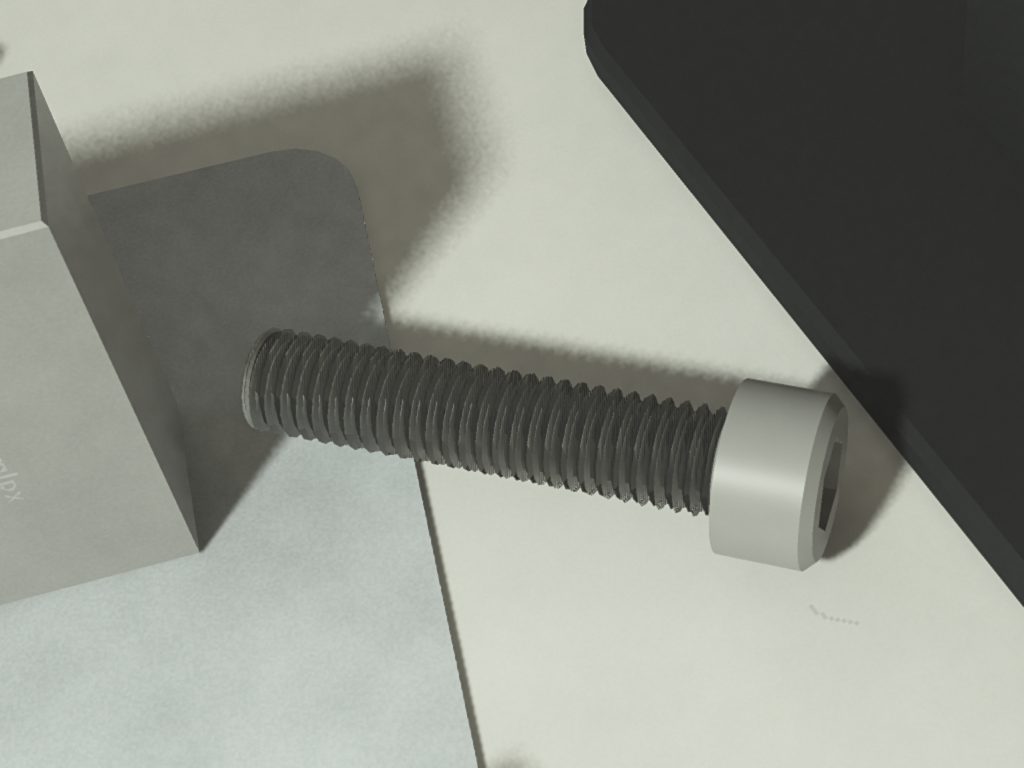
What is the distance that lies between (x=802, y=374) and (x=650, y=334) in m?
0.031

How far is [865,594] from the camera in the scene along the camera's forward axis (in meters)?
0.343

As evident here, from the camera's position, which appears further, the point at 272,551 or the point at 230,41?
the point at 230,41

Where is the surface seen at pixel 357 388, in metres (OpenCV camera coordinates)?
(-0.028, 0.001, 0.355)

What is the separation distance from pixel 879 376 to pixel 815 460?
0.042 m

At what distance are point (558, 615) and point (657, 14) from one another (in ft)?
0.482

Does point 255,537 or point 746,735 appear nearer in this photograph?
point 746,735

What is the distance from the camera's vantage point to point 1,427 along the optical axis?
12.90 inches

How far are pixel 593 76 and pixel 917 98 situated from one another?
0.073m

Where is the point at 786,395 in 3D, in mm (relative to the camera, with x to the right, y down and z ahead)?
(46, 2, 333)

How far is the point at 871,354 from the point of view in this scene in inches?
14.30

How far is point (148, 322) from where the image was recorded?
404 millimetres

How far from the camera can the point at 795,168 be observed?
15.55 inches

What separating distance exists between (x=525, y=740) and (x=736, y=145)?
0.135 m

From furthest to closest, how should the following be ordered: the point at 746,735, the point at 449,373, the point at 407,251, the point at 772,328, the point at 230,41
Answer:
the point at 230,41 > the point at 407,251 > the point at 772,328 > the point at 449,373 > the point at 746,735

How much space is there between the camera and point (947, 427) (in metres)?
0.351

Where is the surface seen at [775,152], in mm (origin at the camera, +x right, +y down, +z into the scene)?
(53, -47, 398)

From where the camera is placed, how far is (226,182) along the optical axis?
0.426 meters

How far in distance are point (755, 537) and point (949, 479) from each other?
4.0 centimetres

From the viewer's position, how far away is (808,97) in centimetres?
40.7

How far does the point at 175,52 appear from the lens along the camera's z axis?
1.504 ft

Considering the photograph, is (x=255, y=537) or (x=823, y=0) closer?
(x=255, y=537)

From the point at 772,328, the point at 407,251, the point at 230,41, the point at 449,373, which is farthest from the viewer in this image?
the point at 230,41
